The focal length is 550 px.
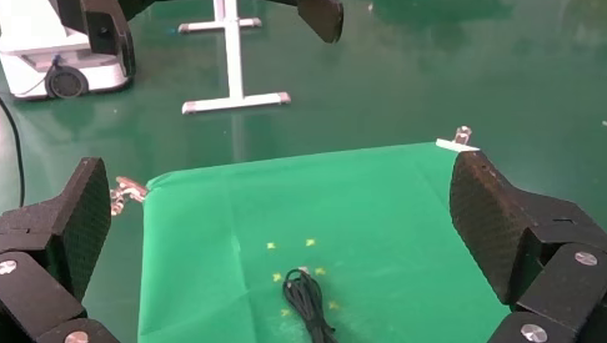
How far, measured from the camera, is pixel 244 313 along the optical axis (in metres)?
0.708

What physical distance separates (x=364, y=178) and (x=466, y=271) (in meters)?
0.239

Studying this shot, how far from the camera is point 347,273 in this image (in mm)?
773

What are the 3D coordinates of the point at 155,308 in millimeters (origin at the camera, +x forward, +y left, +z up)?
(706, 195, -180)

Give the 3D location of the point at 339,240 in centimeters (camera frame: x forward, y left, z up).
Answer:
(82.5, -5.0, -10.1)

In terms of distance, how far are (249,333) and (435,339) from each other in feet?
0.742

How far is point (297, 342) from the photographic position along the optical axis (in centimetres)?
67.9

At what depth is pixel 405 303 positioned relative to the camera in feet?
2.409

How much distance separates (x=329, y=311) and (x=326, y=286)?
41 millimetres

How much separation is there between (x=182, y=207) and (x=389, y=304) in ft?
1.156

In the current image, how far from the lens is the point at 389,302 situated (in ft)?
2.413

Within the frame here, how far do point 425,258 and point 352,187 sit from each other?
0.610 feet

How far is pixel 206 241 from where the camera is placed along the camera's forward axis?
0.812 m

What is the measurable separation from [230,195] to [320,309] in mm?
277

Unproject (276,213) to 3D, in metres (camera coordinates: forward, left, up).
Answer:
(0.868, 0.045, -0.066)

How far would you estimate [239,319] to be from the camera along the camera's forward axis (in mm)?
701

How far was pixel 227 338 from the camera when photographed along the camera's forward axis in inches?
26.65

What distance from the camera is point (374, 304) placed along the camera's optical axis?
2.392 ft
